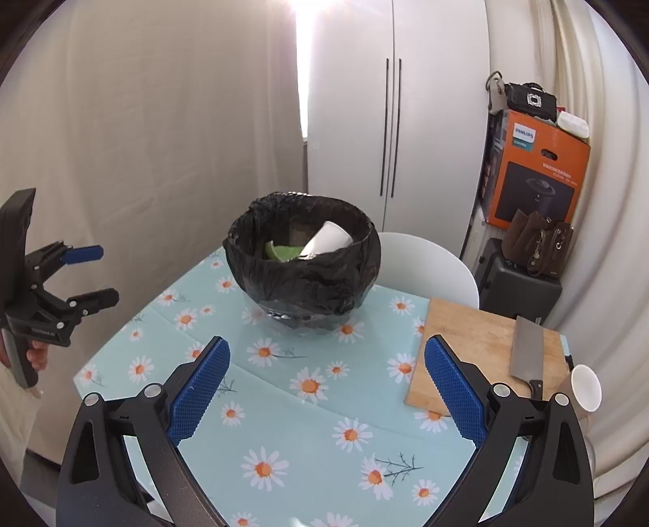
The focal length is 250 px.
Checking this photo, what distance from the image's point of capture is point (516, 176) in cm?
74.9

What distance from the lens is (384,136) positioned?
3.821ft

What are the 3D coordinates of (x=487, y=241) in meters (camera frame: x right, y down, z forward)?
(0.782, -0.132, 1.001)

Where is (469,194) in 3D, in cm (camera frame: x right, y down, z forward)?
(77.6, -40.0, 112.7)

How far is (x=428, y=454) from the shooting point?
259 mm

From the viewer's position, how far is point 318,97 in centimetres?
117.1

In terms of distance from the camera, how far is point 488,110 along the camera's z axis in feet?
2.731

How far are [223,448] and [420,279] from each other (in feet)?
1.776

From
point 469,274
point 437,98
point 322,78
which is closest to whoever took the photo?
point 469,274

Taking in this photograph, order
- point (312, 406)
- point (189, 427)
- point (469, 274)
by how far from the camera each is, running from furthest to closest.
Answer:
point (469, 274) > point (312, 406) > point (189, 427)

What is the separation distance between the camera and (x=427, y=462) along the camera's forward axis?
0.249m

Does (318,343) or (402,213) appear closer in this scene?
(318,343)

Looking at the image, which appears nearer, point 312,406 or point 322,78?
point 312,406

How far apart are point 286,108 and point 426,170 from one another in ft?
2.634

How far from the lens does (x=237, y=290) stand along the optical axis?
552mm

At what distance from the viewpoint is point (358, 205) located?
57.57 inches

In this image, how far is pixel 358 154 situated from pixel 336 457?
1.365m

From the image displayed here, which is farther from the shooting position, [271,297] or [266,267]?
[271,297]

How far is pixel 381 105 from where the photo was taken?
3.502ft

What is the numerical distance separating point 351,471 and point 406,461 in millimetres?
77

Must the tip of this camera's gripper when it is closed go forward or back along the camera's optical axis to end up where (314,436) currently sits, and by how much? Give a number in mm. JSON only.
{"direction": "forward", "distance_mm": 167}

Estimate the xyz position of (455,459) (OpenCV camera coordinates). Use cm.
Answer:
(19.0, 27.4, 24.3)

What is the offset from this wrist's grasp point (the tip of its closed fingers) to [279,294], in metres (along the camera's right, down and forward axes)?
(-0.062, -0.002, 0.212)

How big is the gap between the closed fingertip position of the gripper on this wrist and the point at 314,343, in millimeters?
323

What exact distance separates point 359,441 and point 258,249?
38.8 centimetres

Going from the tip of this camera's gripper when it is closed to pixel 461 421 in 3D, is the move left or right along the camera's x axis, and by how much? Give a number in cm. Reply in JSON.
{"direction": "right", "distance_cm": 4.9}

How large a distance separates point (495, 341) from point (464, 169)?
3.360 ft
